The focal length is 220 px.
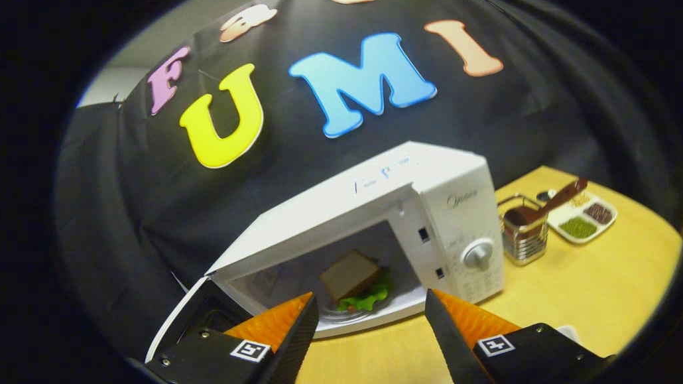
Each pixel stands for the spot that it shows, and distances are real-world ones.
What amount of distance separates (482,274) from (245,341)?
277 millimetres

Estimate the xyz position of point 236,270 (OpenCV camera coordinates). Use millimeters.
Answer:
(-155, 122, 261)

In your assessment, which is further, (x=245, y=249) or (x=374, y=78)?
(x=374, y=78)

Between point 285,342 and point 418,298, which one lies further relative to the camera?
point 418,298

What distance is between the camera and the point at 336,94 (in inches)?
20.69

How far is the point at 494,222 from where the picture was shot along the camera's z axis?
193 millimetres

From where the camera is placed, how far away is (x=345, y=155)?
55.5 centimetres

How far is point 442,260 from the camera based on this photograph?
220 millimetres

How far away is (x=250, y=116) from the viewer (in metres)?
0.524

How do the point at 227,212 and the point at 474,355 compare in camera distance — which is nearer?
the point at 474,355

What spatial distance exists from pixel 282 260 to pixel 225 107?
1.815 ft

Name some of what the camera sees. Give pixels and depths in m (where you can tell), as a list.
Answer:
- white microwave [447, 197]: 0.188 m
- metal holder [525, 235]: 0.246 m
- wooden table [579, 296]

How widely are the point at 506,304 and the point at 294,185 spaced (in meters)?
0.566

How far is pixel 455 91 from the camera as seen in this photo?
495 mm

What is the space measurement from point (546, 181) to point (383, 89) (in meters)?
0.573

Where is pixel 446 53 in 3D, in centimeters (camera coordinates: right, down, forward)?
(30.3, -50.8, 47.2)

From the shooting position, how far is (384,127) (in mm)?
536

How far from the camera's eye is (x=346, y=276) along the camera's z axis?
1.230 feet
